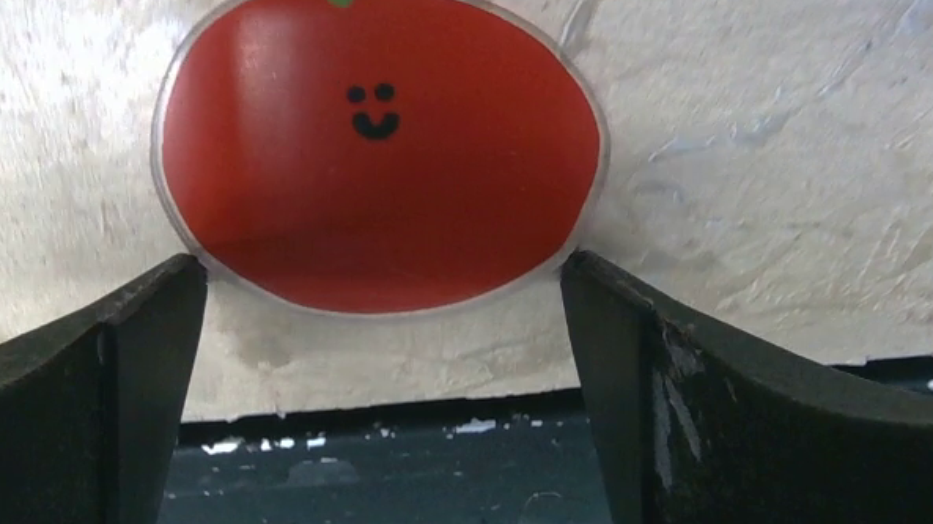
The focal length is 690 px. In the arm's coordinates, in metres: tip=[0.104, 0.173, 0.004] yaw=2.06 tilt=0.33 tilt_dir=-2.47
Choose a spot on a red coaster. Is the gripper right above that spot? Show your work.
Red coaster: at (378, 154)
Where the gripper would land: (383, 265)
Offset right in the image ≈ -0.001 m
Offset up in the image ≈ 0.028 m
Image right, in the arm's axes = (cos(yaw), sin(yaw)) = (cos(2.06), sin(2.06)) = (-0.470, 0.883)
Image up, in the arm's axes = (-sin(yaw), cos(yaw)) = (-0.883, -0.470)
Move = offset right × image right + offset up × image up = -0.001 × (-0.470, 0.883) + 0.028 × (-0.883, -0.470) = (-0.024, -0.014) m
New position = tip + move = (0.104, 0.173) + (-0.024, -0.014) = (0.080, 0.159) m
Length of the move = √((-0.024)² + (-0.014)²) = 0.028 m
Lined up (within 0.02 m)? 0.028 ≥ 0.02, so no
